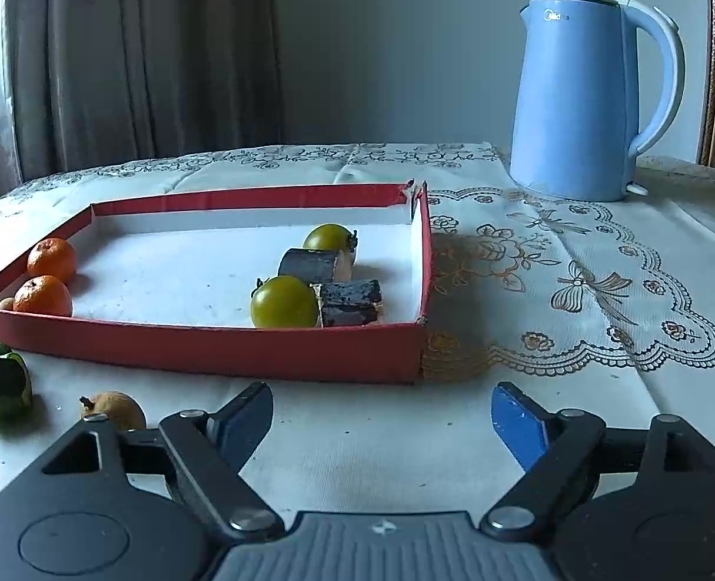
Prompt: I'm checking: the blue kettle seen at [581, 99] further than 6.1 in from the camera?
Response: yes

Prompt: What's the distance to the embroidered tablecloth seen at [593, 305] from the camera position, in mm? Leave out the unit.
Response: 247

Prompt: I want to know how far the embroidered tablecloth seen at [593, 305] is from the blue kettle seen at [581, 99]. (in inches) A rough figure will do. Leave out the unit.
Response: 10

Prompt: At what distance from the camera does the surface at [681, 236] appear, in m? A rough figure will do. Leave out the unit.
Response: 0.34

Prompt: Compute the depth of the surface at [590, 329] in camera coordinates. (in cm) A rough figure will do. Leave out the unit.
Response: 23

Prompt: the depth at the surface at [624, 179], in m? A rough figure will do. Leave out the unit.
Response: 0.41

